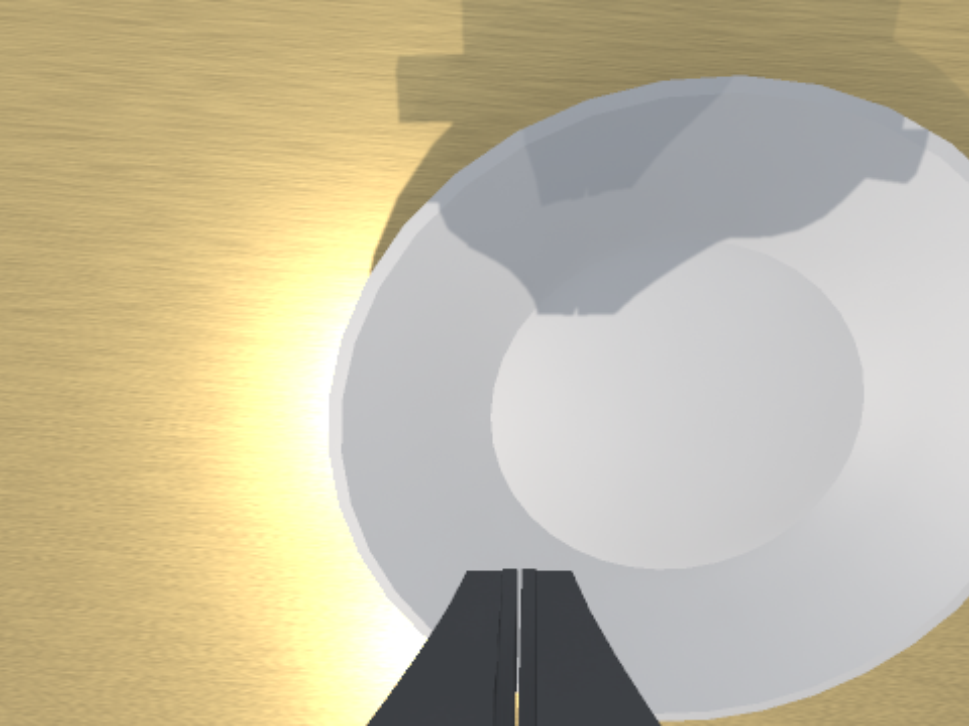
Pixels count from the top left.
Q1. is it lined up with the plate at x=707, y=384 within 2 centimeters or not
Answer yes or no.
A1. no

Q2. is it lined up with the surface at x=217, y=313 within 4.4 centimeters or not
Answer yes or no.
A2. no

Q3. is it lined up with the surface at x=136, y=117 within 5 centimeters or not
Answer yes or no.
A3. no

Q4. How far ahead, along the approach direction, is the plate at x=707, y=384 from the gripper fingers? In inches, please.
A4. Still 2.7 inches.

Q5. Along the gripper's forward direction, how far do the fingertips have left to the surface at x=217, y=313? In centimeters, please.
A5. Roughly 7.1 centimeters ahead of the tips.

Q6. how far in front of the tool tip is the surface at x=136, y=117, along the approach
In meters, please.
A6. 0.071 meters forward.

